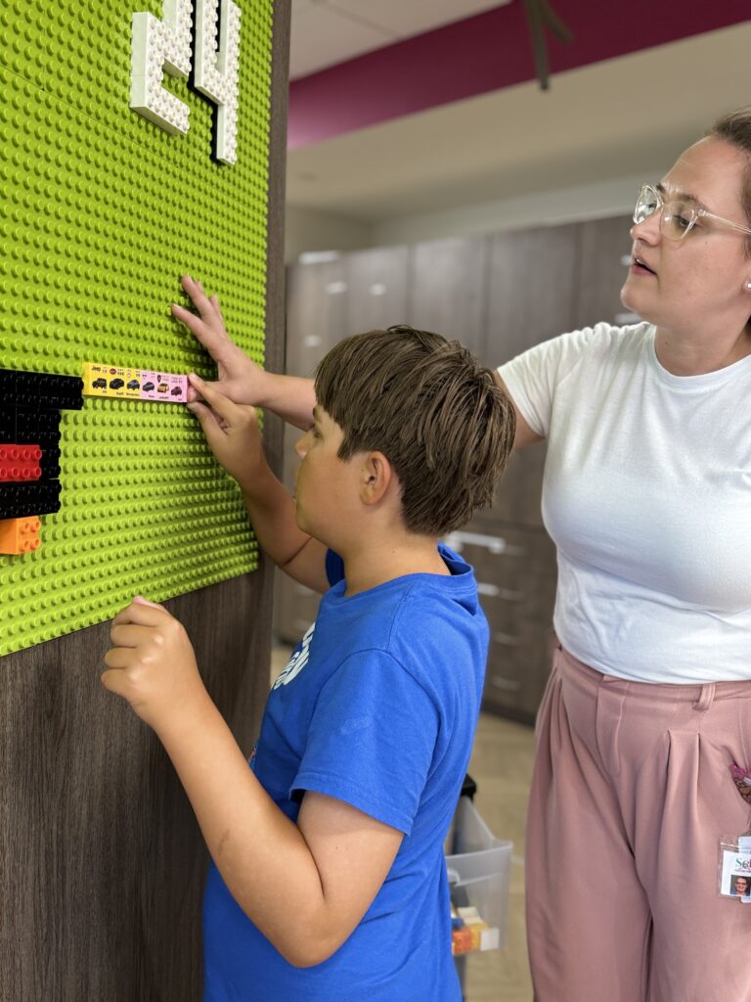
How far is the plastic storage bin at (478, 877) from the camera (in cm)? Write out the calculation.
Edge pixels: (471, 799), (456, 956)
Physical span ≈ 27.7 cm
Span in the image = √((471 - 456)² + (956 - 799)²) = 158 px
Focal length ≈ 850 px
Depth = focal length · physical span / span in the image = 850 · 27.7 / 158 = 149.0 cm
